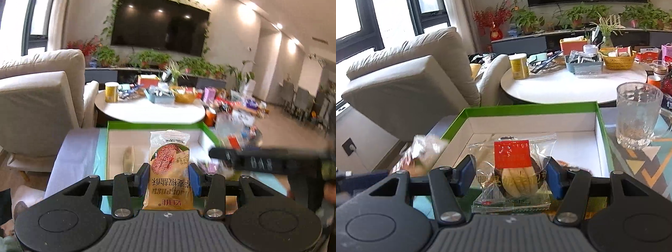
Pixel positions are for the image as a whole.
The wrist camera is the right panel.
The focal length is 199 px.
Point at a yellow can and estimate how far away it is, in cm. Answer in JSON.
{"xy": [518, 67], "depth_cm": 94.9}
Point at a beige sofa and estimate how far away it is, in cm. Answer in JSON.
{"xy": [414, 79], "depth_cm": 53.0}
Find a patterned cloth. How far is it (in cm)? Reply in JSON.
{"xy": [667, 161], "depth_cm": 24.9}
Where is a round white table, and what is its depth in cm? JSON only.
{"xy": [560, 89], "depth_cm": 77.8}
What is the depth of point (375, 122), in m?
0.831
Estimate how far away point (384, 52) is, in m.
0.624
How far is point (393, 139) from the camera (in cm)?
129.7
